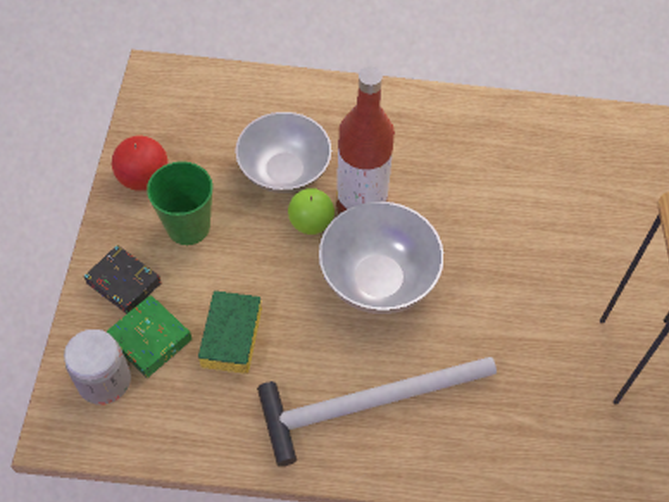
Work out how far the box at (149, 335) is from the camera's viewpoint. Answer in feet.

4.4 feet.

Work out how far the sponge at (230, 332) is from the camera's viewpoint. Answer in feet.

4.4 feet.

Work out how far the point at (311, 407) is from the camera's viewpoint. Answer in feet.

4.3 feet.

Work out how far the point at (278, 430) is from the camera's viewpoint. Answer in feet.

4.2 feet.

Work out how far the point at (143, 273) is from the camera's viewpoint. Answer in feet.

4.6 feet.

